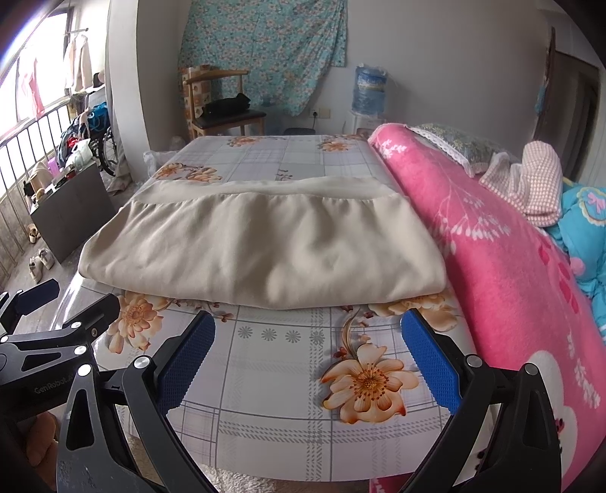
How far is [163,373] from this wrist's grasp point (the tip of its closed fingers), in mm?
87

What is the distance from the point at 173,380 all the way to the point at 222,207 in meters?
0.264

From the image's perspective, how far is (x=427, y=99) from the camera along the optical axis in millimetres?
1513

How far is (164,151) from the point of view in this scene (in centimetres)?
140.7

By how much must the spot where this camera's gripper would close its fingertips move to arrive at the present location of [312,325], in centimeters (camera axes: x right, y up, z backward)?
(0.2, -4.3, -10.5)

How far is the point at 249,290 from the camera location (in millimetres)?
235

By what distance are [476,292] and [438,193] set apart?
0.221 m

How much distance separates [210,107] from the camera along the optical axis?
3.528 ft

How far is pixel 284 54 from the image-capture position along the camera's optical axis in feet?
4.340

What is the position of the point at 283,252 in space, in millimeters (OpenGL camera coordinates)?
(-30, -4, -273)

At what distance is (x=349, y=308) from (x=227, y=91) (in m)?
1.964

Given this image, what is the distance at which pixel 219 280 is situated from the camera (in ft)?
0.762

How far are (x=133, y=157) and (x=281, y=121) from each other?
47.98 inches

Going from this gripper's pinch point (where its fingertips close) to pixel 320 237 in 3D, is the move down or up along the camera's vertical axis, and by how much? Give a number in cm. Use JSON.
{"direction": "up", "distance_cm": 5.0}

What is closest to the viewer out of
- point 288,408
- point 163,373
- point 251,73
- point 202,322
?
point 163,373

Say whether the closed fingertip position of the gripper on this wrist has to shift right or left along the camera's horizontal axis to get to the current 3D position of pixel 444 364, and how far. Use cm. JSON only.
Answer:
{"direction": "right", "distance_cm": 4.7}

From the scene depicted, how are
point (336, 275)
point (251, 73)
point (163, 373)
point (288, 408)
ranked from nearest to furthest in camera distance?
1. point (163, 373)
2. point (288, 408)
3. point (336, 275)
4. point (251, 73)

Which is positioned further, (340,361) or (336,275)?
(336,275)

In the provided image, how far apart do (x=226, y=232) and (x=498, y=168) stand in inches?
26.51

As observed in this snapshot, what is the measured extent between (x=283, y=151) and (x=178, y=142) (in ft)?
4.678

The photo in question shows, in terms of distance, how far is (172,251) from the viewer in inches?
10.10

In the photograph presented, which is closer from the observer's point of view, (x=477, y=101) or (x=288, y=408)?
(x=288, y=408)

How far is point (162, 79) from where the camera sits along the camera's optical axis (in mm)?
1136

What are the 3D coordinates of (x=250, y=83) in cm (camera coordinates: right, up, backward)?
(-47.1, 132.1, -147.8)

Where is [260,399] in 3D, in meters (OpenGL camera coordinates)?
(-0.044, -0.135, -0.174)

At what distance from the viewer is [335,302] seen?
0.788 feet

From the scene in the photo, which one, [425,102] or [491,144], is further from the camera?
[425,102]
